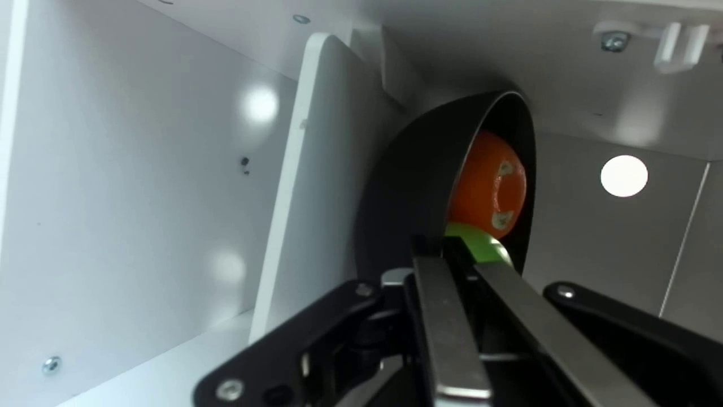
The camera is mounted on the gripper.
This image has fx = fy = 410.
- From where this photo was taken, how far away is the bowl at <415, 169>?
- I'd estimate 17.9 centimeters.
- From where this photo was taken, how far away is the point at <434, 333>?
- I'd estimate 9.2 centimeters.
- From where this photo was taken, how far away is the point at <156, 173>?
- I'd estimate 27.1 centimeters.
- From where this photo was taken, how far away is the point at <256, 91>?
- I'd estimate 35.2 centimeters.
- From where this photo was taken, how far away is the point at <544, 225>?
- I'd estimate 38.8 centimeters.
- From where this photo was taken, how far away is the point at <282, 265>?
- I'd estimate 15.8 centimeters.
